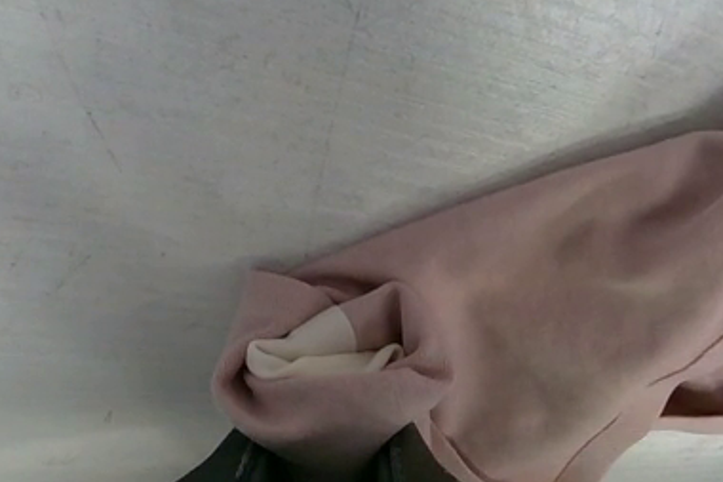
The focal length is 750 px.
How far forward is the pink cloth at (579, 309), measured from the fingertips along where the gripper points, in cm? 1.2
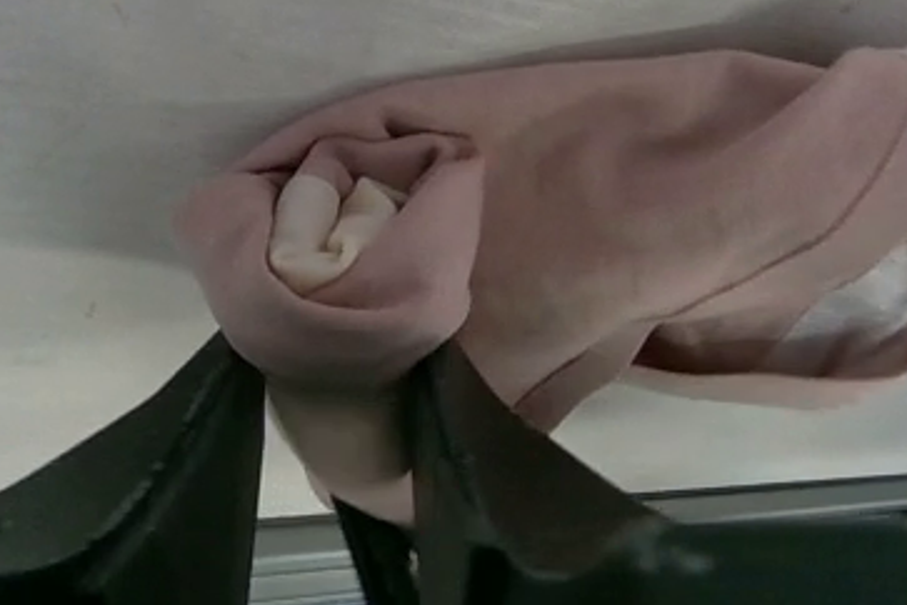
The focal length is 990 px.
How far forward is the pink cloth at (710, 223), measured from the fingertips along where the gripper points, in cm? 0.8
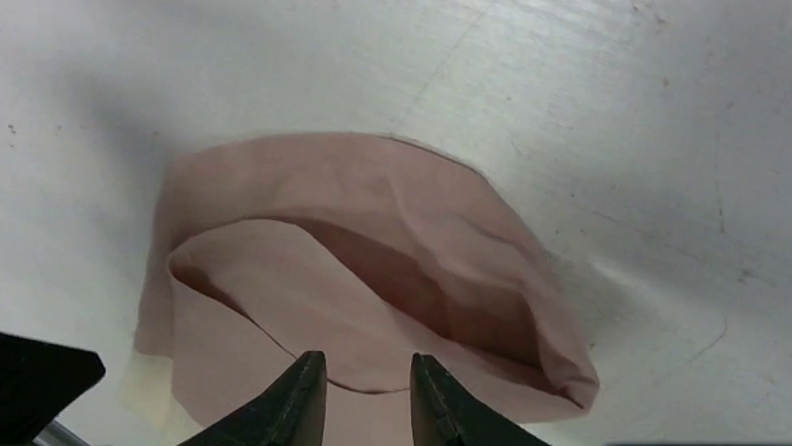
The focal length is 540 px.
How far forward is the pink cloth at (363, 249), measured from the fingertips along where the gripper points, in cm? 7.6
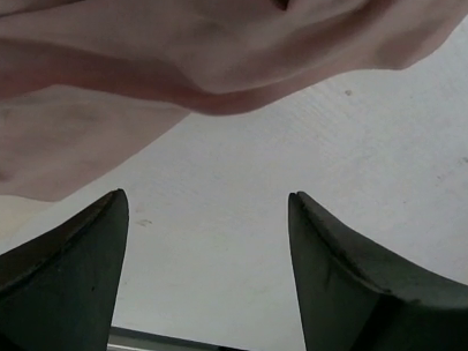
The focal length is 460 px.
How far forward is the pink cloth at (115, 0), measured from the fingertips along where the gripper points, in cm? 4.3
